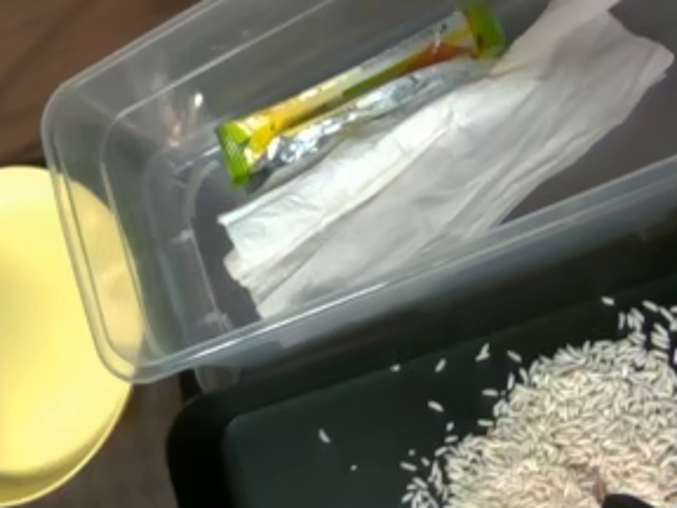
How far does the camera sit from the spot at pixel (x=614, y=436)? I'd estimate 321 millimetres.
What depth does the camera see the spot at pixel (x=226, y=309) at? The spot at pixel (x=226, y=309) sits about 373 millimetres away.
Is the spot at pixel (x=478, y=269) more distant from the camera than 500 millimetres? no
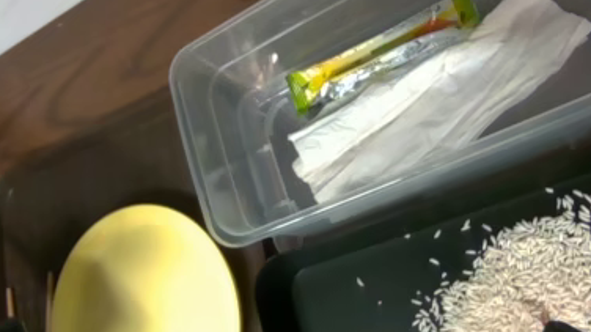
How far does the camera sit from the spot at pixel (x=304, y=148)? I'd estimate 360 millimetres.
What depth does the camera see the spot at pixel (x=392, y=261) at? The spot at pixel (x=392, y=261) sits about 347 millimetres away.
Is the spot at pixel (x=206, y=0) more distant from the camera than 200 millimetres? yes
